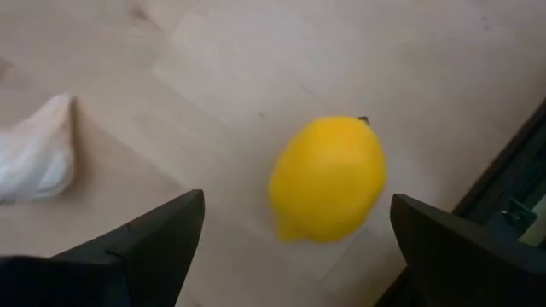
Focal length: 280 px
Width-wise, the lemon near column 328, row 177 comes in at 6 cm.
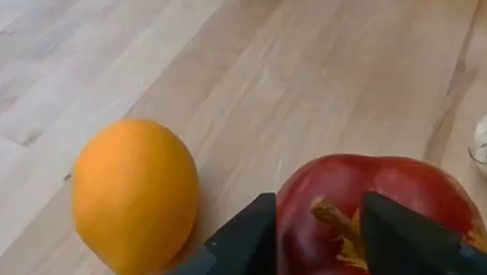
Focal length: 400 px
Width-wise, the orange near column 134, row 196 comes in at 6 cm.
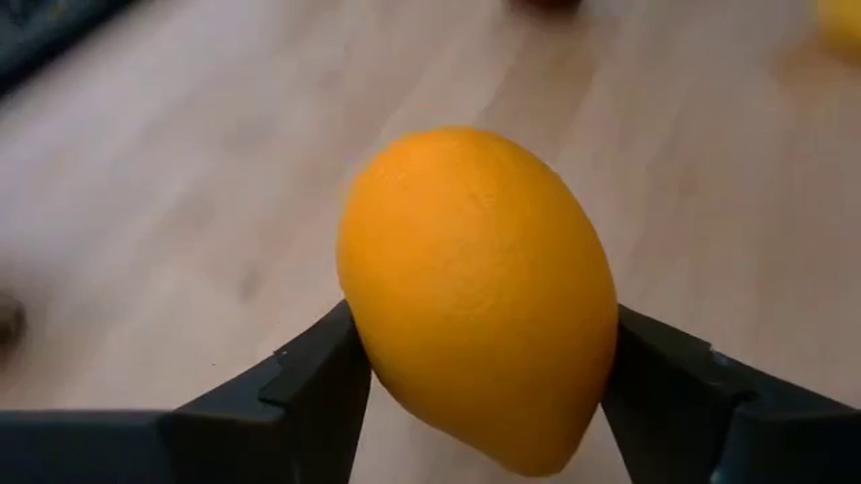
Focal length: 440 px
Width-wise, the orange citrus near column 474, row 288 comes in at 6 cm.
